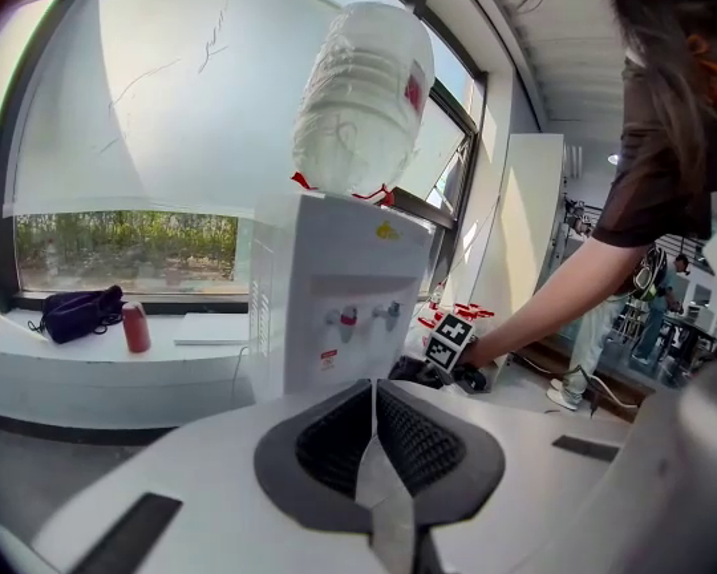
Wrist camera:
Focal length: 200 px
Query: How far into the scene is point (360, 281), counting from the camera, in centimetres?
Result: Around 31.3 centimetres.
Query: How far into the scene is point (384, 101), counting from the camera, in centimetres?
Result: Around 26.1 centimetres.
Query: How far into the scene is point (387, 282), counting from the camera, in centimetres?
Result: Around 35.4 centimetres.
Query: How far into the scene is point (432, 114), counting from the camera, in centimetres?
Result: Around 103.0 centimetres.
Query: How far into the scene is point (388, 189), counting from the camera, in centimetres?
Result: Around 37.4 centimetres.
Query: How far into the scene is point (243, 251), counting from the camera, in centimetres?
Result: Around 82.2 centimetres.
